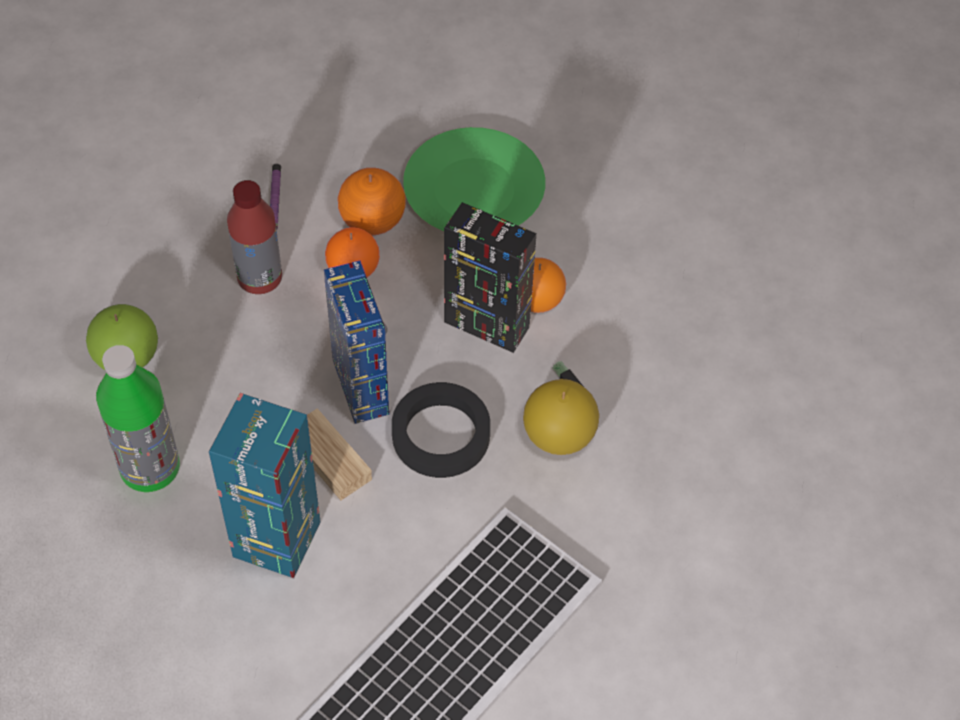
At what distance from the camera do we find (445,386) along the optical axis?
5.945ft

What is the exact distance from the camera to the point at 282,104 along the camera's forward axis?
206.9 cm

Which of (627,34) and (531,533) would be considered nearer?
(531,533)

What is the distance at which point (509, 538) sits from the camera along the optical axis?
172.1cm

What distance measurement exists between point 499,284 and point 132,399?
16.05 inches

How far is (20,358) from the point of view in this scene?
1.851m

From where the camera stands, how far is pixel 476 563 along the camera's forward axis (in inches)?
66.97

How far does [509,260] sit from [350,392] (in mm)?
221

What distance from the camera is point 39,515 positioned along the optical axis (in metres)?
1.742

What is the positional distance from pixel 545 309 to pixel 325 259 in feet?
0.881

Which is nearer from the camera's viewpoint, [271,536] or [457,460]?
[271,536]

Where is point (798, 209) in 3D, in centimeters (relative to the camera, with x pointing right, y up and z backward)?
(38.2, 18.0, -199.1)

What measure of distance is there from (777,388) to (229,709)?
691 millimetres

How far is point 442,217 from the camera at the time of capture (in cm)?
196.0

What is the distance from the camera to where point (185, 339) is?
1.869 m

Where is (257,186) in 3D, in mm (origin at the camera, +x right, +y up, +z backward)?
(-241, 188, -1796)

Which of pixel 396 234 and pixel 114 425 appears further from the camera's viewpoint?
pixel 396 234
